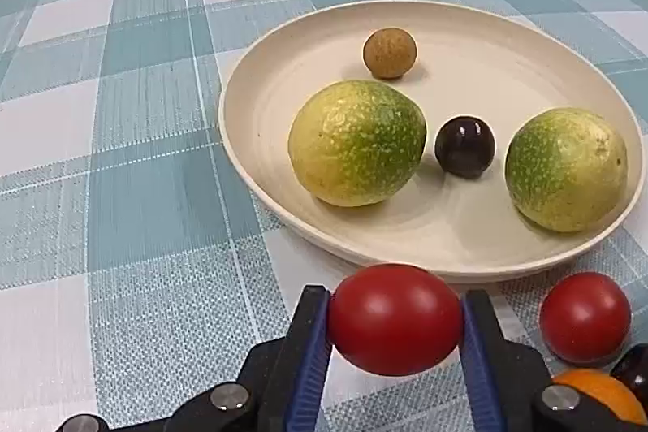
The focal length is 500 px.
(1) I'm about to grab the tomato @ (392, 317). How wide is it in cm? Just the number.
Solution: 3.1
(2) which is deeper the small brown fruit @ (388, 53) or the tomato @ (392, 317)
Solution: small brown fruit
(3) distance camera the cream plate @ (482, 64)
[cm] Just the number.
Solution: 29.1
